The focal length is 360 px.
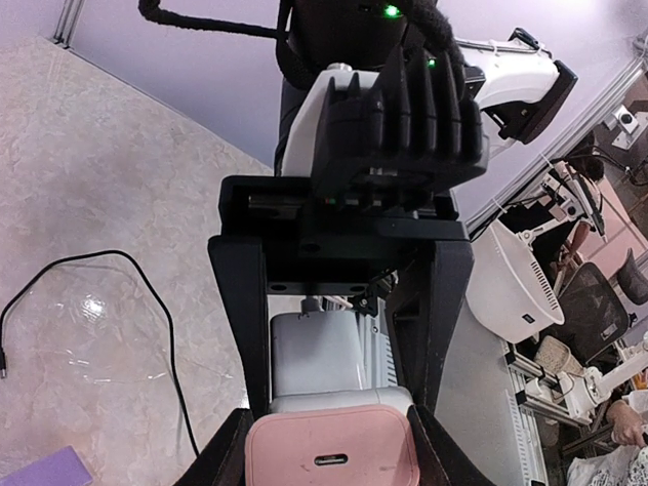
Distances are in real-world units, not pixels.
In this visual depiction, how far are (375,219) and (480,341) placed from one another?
2.390 ft

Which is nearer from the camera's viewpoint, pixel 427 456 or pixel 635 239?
pixel 427 456

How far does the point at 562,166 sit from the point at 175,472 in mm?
858

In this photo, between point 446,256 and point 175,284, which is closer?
point 446,256

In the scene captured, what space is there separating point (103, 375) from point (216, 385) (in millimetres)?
119

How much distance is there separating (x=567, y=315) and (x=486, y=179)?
1308 mm

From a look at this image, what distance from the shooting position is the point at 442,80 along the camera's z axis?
6.4 centimetres

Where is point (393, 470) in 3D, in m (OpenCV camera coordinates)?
(0.017, 0.056, 0.076)

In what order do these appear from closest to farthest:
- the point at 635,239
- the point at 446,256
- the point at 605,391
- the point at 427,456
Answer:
the point at 427,456, the point at 446,256, the point at 605,391, the point at 635,239

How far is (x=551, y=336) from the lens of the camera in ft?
4.867

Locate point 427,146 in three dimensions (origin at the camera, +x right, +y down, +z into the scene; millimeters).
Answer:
(19, -18, 64)

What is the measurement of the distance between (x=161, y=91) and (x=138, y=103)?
0.394 ft

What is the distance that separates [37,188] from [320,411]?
0.440 m

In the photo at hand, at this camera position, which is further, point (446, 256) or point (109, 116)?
point (109, 116)

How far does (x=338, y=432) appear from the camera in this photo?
8.0cm

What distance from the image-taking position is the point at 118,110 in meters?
0.513

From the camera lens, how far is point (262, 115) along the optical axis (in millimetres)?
679

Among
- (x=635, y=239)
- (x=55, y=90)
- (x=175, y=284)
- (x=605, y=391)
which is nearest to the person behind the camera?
(x=175, y=284)

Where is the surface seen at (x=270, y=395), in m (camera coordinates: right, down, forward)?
(-0.019, 0.054, 0.120)

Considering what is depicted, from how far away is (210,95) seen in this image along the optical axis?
2.166 feet

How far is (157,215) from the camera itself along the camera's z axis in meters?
0.438

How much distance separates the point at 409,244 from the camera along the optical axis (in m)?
0.143

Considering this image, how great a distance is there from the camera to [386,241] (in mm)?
140
